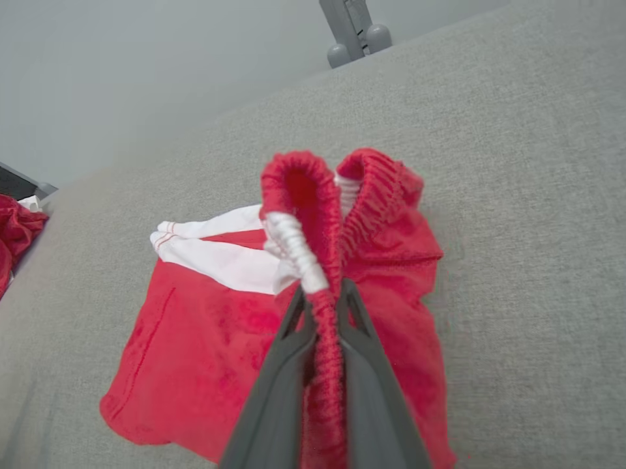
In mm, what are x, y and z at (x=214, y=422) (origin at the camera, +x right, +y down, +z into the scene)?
(-56, 106, 174)

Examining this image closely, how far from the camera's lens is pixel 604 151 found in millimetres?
171

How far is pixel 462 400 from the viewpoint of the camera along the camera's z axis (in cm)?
14.5

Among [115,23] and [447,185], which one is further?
[115,23]

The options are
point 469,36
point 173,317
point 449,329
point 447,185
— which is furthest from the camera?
point 469,36

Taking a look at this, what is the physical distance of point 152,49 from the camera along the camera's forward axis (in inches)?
24.27

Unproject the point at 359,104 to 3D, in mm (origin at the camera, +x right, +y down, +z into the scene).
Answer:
(40, -111, 284)

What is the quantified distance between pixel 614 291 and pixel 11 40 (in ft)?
3.047

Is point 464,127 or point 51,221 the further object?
point 51,221

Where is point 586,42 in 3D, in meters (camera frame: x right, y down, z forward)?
(0.186, -0.131, 0.216)

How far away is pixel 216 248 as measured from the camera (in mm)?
251

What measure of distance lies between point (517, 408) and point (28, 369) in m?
0.432

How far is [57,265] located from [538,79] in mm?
511

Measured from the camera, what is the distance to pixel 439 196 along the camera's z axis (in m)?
0.201

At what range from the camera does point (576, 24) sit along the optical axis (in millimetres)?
230

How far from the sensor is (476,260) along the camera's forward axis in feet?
0.564

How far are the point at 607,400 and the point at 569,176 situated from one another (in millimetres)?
114

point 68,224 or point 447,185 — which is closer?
point 447,185

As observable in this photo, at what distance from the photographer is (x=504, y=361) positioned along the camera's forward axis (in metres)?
0.145

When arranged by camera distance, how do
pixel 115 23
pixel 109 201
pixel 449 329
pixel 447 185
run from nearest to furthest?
pixel 449 329 < pixel 447 185 < pixel 109 201 < pixel 115 23

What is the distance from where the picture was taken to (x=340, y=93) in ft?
1.009

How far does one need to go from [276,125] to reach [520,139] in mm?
213

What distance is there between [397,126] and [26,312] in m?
0.456
